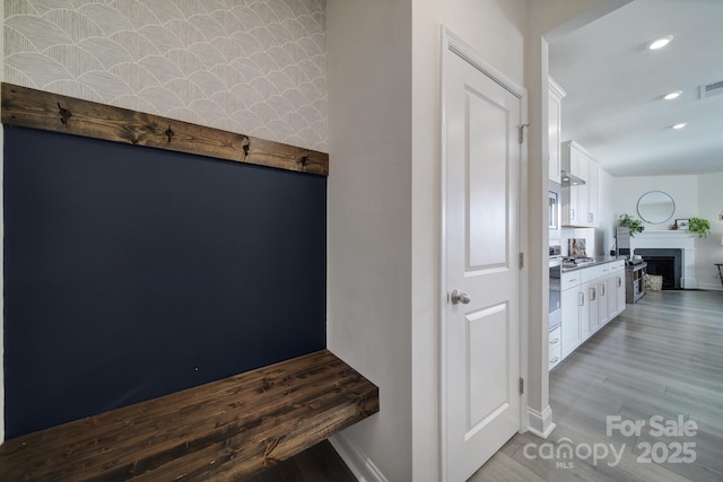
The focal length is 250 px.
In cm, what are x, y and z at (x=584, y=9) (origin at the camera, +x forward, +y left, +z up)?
(135, -120, 125)

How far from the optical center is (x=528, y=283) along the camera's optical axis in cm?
158

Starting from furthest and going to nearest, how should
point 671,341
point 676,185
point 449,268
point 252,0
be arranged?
1. point 676,185
2. point 671,341
3. point 252,0
4. point 449,268

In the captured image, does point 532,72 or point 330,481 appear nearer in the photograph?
point 330,481

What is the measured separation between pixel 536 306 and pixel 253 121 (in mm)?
1990

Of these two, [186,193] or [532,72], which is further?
[532,72]

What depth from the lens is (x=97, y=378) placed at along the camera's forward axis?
1033mm

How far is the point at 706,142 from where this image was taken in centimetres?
392

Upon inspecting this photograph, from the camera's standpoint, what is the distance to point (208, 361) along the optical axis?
1260 millimetres

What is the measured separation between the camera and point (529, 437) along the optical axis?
1515 mm

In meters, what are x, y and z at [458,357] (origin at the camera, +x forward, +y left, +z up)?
(1.18, -0.45, -0.55)

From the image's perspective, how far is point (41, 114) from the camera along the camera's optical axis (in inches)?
36.7

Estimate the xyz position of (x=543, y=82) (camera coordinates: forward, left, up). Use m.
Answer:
(1.55, -1.13, 0.98)

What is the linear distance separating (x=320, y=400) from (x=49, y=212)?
130 centimetres

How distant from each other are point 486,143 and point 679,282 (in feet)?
27.1

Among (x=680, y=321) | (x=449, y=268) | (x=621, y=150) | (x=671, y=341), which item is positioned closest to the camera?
(x=449, y=268)

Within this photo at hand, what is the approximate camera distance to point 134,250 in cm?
110

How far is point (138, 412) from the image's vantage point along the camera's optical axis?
1041 mm

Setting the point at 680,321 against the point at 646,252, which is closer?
the point at 680,321

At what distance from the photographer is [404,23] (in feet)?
3.43

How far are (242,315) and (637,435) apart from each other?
2477mm

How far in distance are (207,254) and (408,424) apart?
1.21m

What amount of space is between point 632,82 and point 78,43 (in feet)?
13.4
